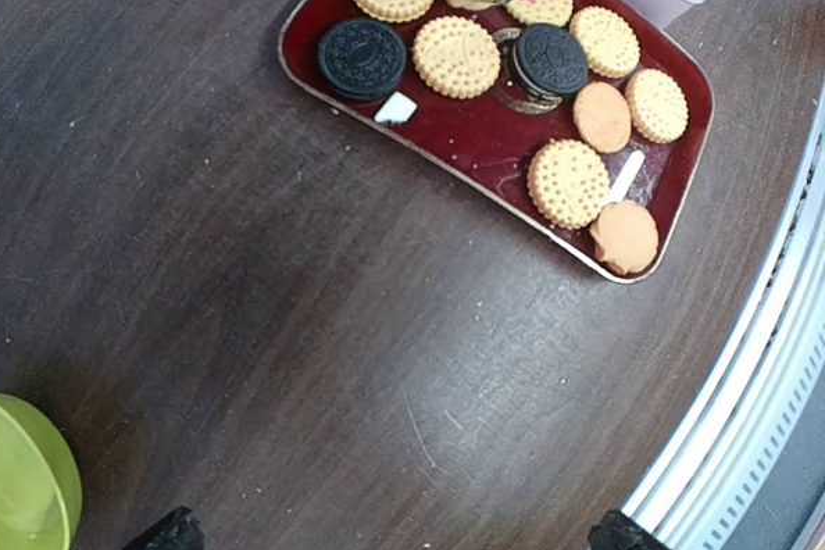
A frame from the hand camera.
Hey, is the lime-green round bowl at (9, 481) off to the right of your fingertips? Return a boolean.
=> False
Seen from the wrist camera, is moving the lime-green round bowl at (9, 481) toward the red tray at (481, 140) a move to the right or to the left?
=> Right.
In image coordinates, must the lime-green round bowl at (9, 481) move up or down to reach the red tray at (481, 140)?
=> Up.
